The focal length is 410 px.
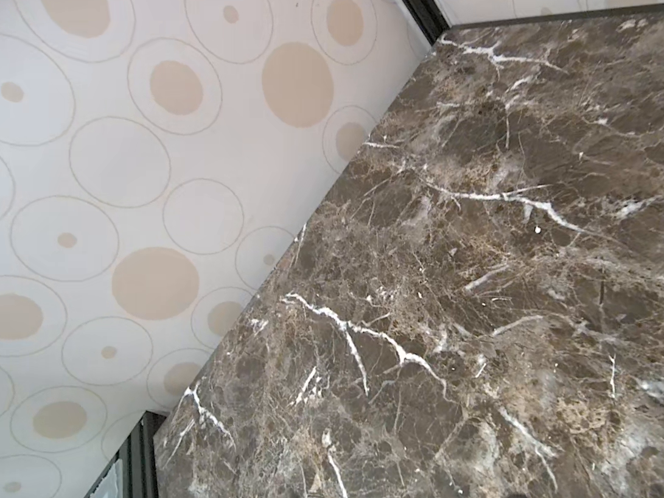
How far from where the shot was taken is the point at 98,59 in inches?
21.91

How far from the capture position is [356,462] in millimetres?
336

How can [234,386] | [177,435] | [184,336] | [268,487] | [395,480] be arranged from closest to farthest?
[395,480] → [268,487] → [234,386] → [177,435] → [184,336]

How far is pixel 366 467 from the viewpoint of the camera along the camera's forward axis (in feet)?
1.07

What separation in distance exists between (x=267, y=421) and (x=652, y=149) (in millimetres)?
433

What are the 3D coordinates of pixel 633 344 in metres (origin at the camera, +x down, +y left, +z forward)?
(0.054, -0.185, 0.217)

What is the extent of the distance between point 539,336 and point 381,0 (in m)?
0.56

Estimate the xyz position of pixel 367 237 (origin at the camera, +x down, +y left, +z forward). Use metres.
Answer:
(-0.012, -0.045, 0.491)

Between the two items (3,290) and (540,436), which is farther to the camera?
(3,290)

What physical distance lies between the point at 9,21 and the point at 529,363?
0.60 metres

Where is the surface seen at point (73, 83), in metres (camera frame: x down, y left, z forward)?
(-0.173, 0.284, 0.555)

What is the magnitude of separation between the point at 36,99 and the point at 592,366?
0.62 metres

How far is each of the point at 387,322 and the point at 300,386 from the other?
4.82 inches

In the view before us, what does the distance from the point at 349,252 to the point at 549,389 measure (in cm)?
29.7

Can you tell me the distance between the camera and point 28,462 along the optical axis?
2.167 feet

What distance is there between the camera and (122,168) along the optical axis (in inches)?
23.43

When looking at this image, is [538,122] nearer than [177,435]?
Yes

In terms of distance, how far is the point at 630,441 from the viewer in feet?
0.64

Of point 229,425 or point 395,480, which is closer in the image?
point 395,480

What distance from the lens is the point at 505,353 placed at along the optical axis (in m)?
0.28

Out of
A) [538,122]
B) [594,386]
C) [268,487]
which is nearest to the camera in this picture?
[594,386]

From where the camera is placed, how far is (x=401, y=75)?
691 mm

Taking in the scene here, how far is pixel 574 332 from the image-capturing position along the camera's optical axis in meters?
0.25
